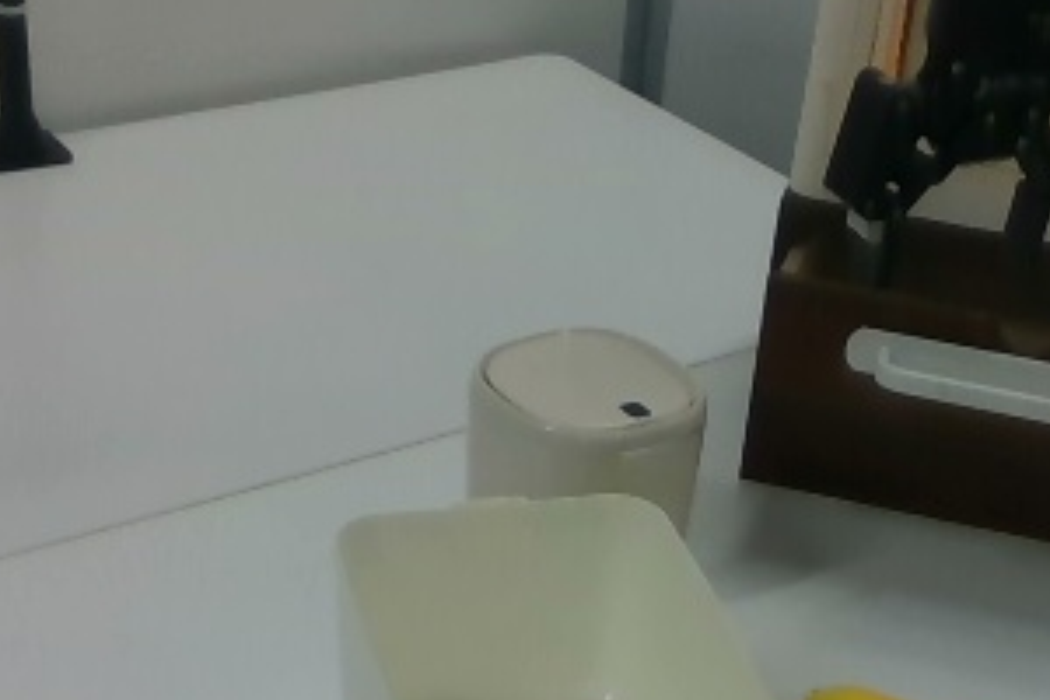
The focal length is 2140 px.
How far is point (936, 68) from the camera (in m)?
0.95
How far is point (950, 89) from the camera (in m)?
0.95
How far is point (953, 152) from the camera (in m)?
0.97
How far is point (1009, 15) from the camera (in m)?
0.92
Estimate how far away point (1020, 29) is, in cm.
92.4
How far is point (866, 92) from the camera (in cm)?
95.0
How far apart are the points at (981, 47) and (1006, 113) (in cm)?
5.2
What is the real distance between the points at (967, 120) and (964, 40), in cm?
4.1
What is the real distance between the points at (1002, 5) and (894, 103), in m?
0.06
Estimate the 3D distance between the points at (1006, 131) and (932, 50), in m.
0.06
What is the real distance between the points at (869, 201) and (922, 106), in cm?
4.8
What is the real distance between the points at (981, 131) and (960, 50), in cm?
4.2
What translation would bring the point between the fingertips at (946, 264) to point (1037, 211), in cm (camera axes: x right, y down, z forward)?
4.4, -2.5, 0.0
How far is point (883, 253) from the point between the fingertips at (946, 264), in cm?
5.4
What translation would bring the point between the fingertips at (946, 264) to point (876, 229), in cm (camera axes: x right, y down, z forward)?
-4.0, -0.9, -4.8
